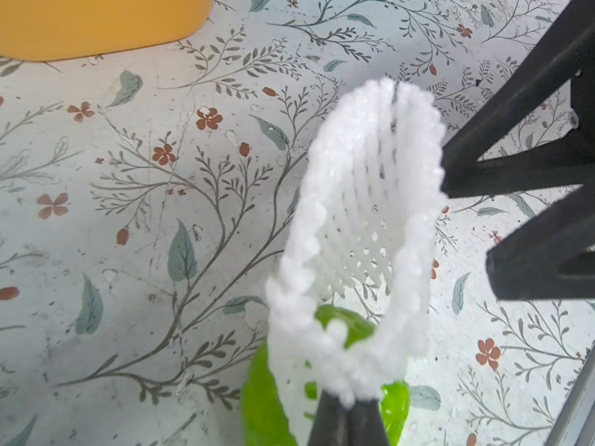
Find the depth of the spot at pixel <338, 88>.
around 27.2 centimeters
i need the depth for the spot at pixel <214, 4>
around 27.2 centimeters
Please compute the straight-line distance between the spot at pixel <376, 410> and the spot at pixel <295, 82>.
around 23.0 centimeters
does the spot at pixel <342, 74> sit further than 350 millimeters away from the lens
no
